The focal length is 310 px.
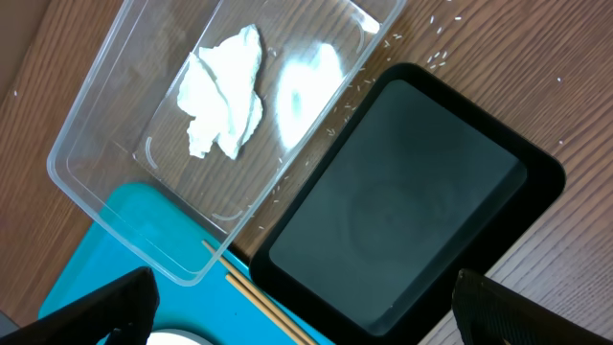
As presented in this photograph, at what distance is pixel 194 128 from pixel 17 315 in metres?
0.412

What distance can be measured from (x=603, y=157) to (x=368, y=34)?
0.251 meters

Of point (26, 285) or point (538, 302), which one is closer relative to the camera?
point (538, 302)

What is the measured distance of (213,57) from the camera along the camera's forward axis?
0.322m

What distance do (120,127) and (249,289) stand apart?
25.3 cm

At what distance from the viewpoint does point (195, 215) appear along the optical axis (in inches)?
14.97

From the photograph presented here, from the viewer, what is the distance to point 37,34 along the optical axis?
378 mm

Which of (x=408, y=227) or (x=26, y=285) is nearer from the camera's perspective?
(x=408, y=227)

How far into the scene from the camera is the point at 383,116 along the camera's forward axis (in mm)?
317

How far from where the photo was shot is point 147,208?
39.0 centimetres

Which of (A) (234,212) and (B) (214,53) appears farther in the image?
(A) (234,212)

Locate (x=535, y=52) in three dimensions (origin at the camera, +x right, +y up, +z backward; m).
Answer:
(0.216, 0.111, -0.286)

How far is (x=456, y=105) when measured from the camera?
30.4 cm

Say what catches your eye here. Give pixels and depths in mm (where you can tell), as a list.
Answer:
- black tray (402, 201): 327 mm
- clear tub (96, 172)
- napkin (225, 91): 326 mm
- chopsticks (255, 288): 377 mm

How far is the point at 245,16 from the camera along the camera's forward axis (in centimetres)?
32.9

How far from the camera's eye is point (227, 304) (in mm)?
389

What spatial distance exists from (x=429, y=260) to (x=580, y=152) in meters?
0.176

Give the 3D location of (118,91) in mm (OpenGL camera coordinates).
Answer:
(-220, 95, -366)
